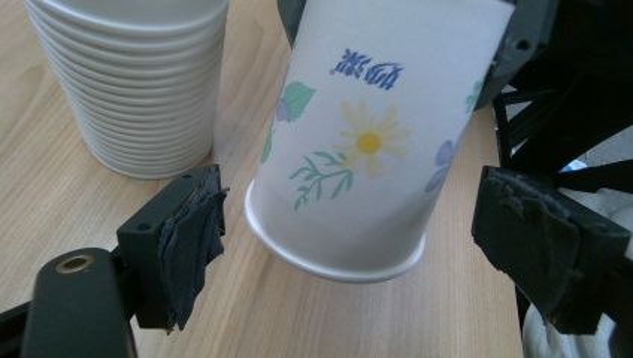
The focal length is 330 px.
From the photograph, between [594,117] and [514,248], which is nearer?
[514,248]

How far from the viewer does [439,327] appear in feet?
0.65

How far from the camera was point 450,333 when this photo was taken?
0.655ft

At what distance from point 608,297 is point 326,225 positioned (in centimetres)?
6.3

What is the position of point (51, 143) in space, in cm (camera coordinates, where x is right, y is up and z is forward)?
(-14.8, 2.0, 18.0)

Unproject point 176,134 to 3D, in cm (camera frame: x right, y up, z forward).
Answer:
(-7.0, 2.2, 16.3)

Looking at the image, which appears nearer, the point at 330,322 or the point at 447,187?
the point at 330,322

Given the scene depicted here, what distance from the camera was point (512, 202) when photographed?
8.5 cm

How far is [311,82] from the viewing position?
0.268 feet

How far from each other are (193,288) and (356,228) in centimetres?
4.5

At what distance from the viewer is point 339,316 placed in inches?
7.21

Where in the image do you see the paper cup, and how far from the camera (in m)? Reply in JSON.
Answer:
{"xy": [366, 140], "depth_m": 0.081}

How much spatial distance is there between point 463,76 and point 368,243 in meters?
0.05

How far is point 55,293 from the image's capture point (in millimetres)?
53

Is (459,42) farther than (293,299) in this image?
No

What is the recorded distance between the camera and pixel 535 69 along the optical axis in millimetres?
1379

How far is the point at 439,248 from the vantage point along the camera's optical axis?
0.751 feet

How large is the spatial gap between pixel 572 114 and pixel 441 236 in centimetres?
29.4
